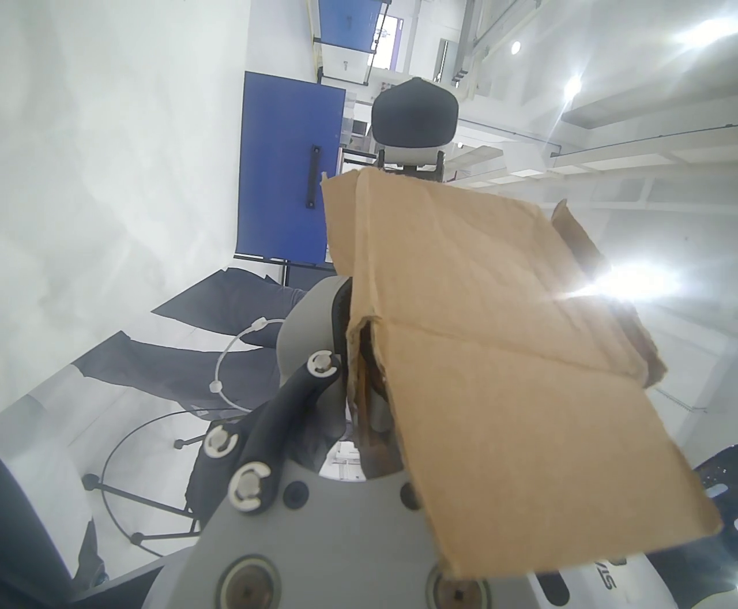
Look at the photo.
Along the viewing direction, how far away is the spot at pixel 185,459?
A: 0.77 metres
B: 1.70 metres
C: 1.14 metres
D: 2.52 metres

B: 1.70 metres

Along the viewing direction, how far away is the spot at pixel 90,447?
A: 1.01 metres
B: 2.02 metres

A: 1.01 metres

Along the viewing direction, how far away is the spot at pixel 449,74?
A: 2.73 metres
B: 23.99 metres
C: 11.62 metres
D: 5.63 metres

D: 5.63 metres

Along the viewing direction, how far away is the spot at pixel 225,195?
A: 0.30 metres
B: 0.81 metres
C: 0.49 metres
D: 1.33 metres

C: 0.49 metres

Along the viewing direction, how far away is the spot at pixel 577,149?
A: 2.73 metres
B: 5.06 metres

B: 5.06 metres

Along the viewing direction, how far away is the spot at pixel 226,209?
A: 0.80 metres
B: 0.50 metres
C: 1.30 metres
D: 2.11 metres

B: 0.50 metres

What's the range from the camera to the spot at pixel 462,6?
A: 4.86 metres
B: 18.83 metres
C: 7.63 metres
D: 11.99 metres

A: 4.86 metres

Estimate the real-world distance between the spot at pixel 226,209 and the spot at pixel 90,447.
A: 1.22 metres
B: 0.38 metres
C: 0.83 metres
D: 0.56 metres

A: 1.22 metres

